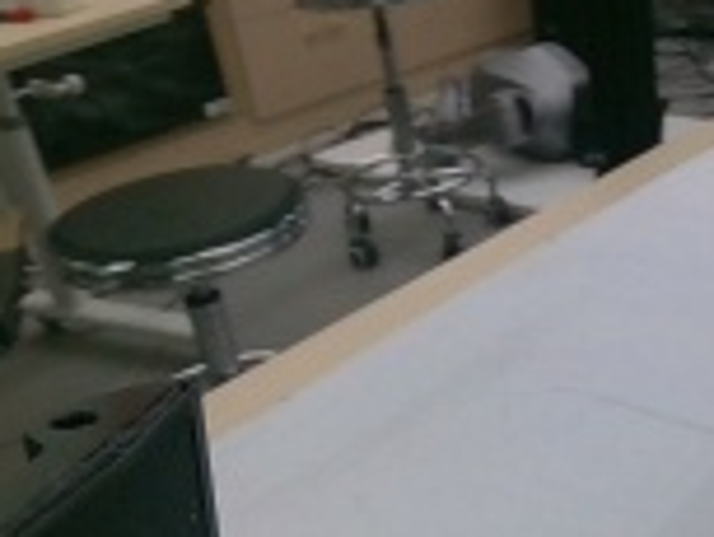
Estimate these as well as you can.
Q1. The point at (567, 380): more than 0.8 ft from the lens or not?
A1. yes

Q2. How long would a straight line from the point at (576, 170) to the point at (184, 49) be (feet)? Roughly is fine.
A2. 4 ft

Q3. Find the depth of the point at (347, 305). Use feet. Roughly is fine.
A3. 7 ft

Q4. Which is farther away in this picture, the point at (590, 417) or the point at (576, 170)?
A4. the point at (576, 170)

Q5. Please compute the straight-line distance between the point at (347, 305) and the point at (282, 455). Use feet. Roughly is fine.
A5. 6 ft

